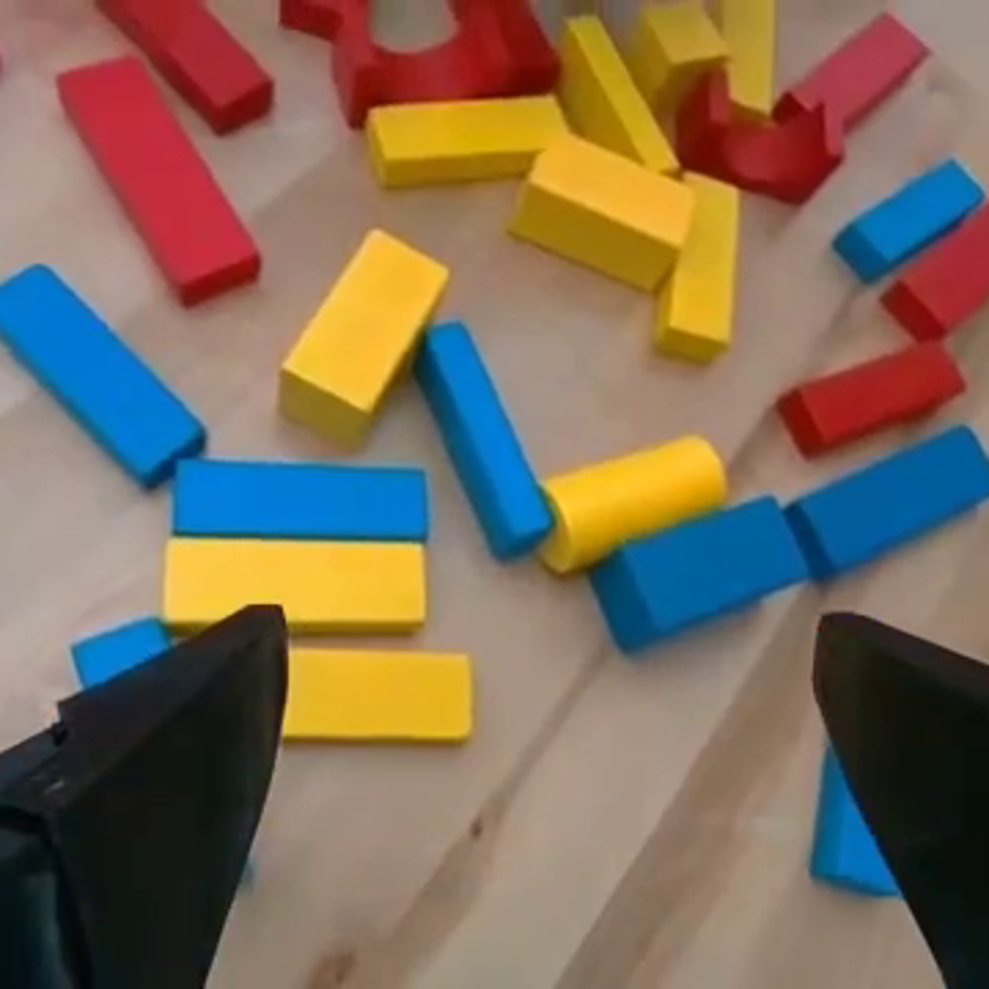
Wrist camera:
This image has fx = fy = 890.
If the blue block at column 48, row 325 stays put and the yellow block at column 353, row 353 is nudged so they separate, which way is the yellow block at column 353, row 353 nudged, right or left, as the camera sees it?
Right.
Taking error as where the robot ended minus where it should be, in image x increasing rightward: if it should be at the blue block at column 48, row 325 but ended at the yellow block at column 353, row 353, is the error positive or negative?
Positive.
